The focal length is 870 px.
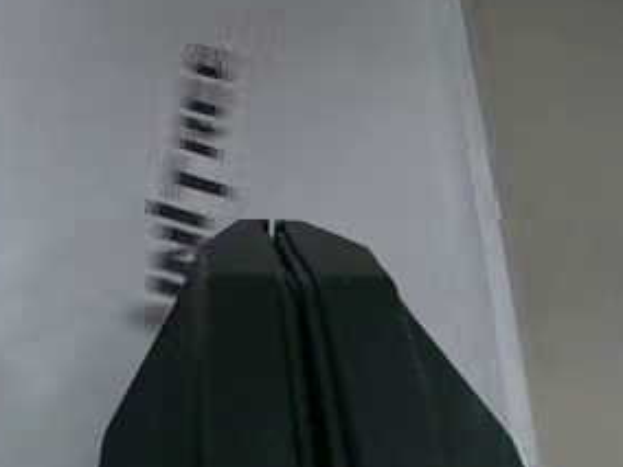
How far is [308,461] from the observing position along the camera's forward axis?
63mm

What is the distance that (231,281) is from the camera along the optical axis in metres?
0.073

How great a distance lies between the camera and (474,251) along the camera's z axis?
0.395 feet

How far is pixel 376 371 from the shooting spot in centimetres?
6.7

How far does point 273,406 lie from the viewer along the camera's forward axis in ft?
0.210

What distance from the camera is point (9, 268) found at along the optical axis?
0.339 feet

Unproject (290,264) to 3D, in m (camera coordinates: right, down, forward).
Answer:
(-0.002, 0.003, 0.080)

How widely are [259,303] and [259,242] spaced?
1.3cm

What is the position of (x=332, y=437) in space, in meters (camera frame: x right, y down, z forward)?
(0.001, 0.015, 0.063)

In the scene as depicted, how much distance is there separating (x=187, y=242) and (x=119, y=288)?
0.010 meters

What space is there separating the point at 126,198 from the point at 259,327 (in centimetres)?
4.7

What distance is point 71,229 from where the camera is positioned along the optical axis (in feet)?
0.351

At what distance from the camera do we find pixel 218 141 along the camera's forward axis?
0.116m

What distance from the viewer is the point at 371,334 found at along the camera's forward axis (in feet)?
0.230

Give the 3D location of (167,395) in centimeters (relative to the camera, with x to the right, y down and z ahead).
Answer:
(-1.1, 1.3, 6.6)
